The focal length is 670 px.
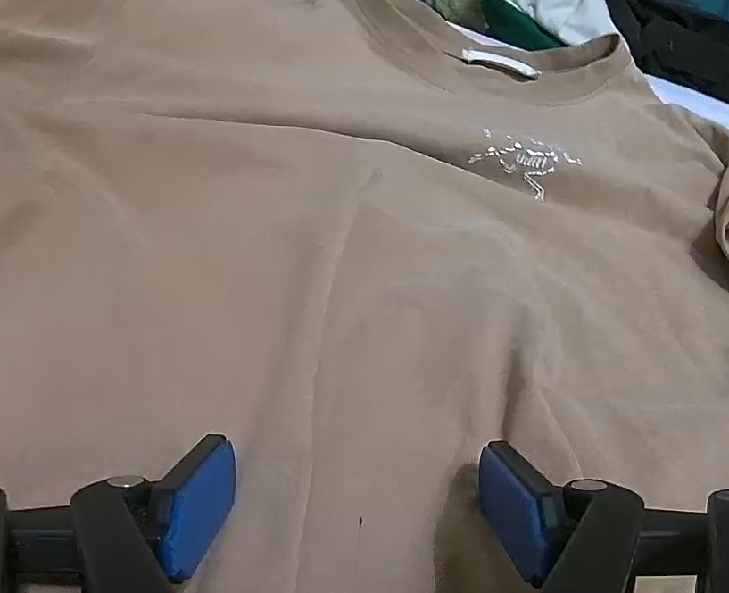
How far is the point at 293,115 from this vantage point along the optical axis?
0.251 m

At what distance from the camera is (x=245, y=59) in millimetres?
284

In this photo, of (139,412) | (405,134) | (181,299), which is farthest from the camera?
(405,134)

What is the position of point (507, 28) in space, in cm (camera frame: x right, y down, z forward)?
(26.4, -49.1, 113.3)

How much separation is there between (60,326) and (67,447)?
34 mm

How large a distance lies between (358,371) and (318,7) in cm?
29.2

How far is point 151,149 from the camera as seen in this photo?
0.209 m

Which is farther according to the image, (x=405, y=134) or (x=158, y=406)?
(x=405, y=134)

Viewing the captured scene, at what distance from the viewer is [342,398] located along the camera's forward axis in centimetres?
14.8

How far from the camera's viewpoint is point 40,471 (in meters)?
0.113

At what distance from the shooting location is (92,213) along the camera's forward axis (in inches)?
6.84

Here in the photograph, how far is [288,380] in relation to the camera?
0.486 ft

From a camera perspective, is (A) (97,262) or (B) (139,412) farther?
(A) (97,262)

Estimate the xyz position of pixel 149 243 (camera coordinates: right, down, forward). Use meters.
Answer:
(-0.058, -0.014, 0.173)

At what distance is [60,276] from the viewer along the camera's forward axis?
0.153 m

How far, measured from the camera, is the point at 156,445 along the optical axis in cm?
12.6

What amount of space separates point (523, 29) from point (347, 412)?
1129 millimetres

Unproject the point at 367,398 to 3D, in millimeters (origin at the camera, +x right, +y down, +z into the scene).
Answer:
(1, 23, 150)

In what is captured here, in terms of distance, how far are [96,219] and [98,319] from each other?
0.039 metres

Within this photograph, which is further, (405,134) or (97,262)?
(405,134)

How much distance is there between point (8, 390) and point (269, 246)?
83 millimetres

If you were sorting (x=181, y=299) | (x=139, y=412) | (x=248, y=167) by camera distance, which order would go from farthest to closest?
(x=248, y=167) > (x=181, y=299) > (x=139, y=412)

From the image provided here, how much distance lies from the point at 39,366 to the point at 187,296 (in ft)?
0.139
